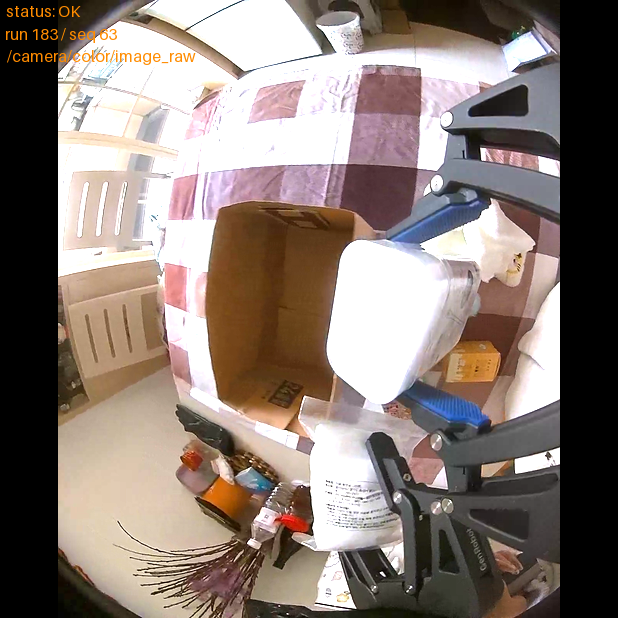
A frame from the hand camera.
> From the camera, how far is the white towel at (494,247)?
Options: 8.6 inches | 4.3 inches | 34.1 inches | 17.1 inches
8.6 inches
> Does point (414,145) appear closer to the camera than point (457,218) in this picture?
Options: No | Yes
No
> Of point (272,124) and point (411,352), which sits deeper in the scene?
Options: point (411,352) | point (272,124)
point (272,124)
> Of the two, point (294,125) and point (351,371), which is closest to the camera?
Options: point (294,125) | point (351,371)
point (351,371)
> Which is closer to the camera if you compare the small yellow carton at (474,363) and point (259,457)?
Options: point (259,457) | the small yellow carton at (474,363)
the small yellow carton at (474,363)
